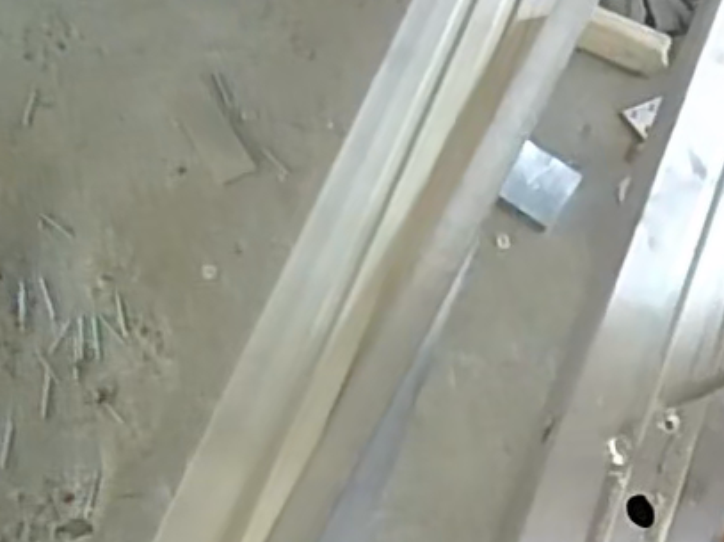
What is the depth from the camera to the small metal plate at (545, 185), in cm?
118.7
